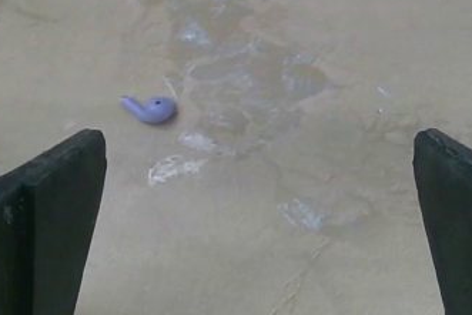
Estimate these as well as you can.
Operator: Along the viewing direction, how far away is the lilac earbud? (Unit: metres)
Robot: 0.318 m
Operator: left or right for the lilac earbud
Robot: Left
